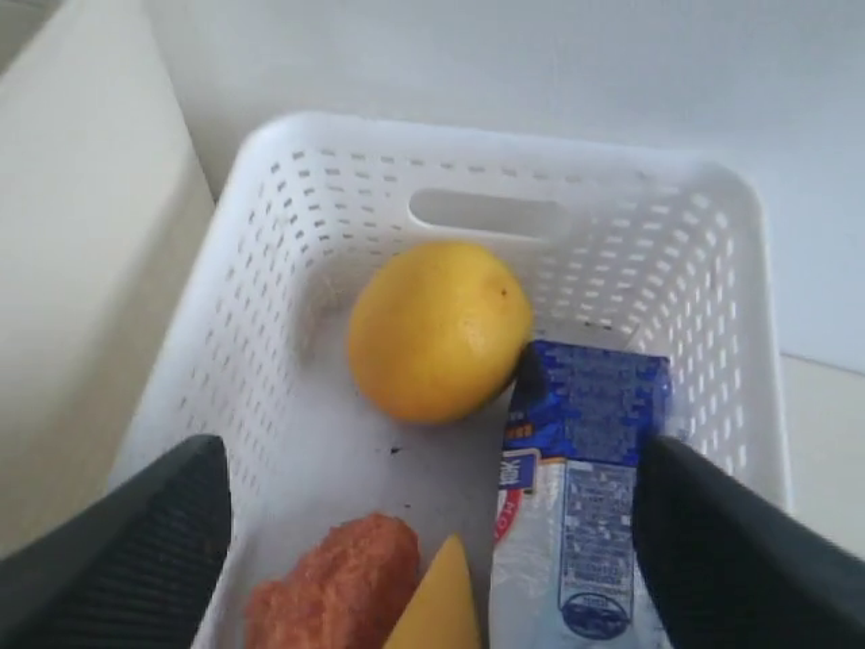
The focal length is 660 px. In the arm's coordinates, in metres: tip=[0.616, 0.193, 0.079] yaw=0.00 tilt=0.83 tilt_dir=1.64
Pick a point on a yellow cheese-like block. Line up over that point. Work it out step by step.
Yellow cheese-like block: at (439, 621)
Spot straight below the gripper: (447, 544)
Gap right in the picture: about -0.001 m
Gap up in the picture: about -0.020 m
Picture right, in the arm's axes = (cos(yaw), sin(yaw)) = (cos(0.00), sin(0.00)) = (1.000, 0.000)
Picture up, in the arm's axes = (-sin(yaw), cos(yaw)) = (0.000, 1.000)
Move = gap right * picture right + gap up * picture up = -0.001 * (1.000, 0.000) + (-0.020) * (0.000, 1.000) = (-0.001, -0.020) m
Goal = tip + move = (0.616, 0.193) + (-0.001, -0.020) = (0.615, 0.173) m
Distance to move = sqrt((-0.001)^2 + (-0.020)^2) = 0.02002 m
Lined up before moving (within 0.02 m)? 0.02002 >= 0.02, so no
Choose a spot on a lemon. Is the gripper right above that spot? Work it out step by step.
Lemon: at (439, 325)
Spot straight below the gripper: (447, 544)
Gap right in the picture: about -0.001 m
Gap up in the picture: about 0.061 m
Picture right, in the arm's axes = (cos(yaw), sin(yaw)) = (cos(0.00), sin(0.00)) = (1.000, 0.000)
Picture up, in the arm's axes = (-sin(yaw), cos(yaw)) = (0.000, 1.000)
Move = gap right * picture right + gap up * picture up = -0.001 * (1.000, 0.000) + 0.061 * (0.000, 1.000) = (-0.001, 0.061) m
Goal = tip + move = (0.616, 0.193) + (-0.001, 0.061) = (0.615, 0.254) m
Distance to move = sqrt((-0.001)^2 + 0.061^2) = 0.061 m
Lined up (within 0.02 m)? 0.061 >= 0.02, so no
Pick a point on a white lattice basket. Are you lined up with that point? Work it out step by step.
White lattice basket: at (635, 246)
Spot straight below the gripper: (447, 544)
Gap right in the picture: about 0.061 m
Gap up in the picture: about 0.088 m
Picture right, in the arm's axes = (cos(yaw), sin(yaw)) = (cos(0.00), sin(0.00)) = (1.000, 0.000)
Picture up, in the arm's axes = (-sin(yaw), cos(yaw)) = (0.000, 1.000)
Move = gap right * picture right + gap up * picture up = 0.061 * (1.000, 0.000) + 0.088 * (0.000, 1.000) = (0.061, 0.088) m
Goal = tip + move = (0.616, 0.193) + (0.061, 0.088) = (0.677, 0.281) m
Distance to move = sqrt(0.061^2 + 0.088^2) = 0.107 m
Lined up (within 0.02 m)? 0.107 >= 0.02, so no
